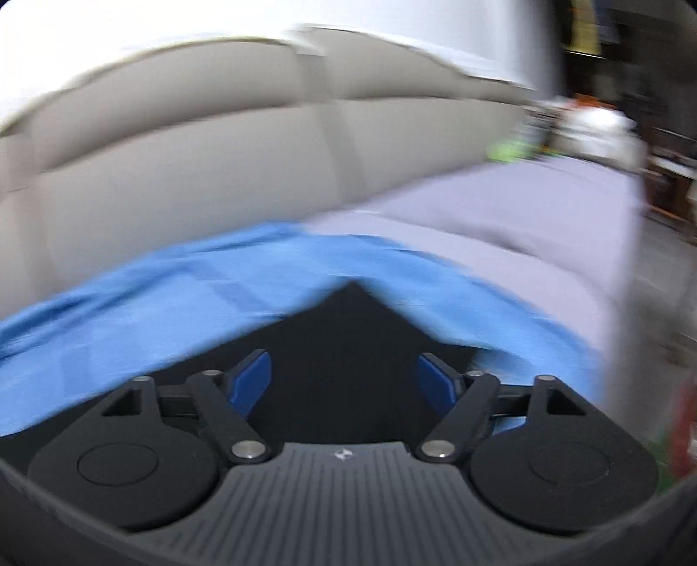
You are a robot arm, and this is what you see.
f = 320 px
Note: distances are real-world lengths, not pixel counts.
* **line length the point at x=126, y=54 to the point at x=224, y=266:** 0.454 m
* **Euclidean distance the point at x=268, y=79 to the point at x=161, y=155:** 0.267 m
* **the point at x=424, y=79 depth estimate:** 0.807 m
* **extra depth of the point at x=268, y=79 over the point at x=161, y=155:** 0.107 m
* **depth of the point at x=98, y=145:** 0.393 m
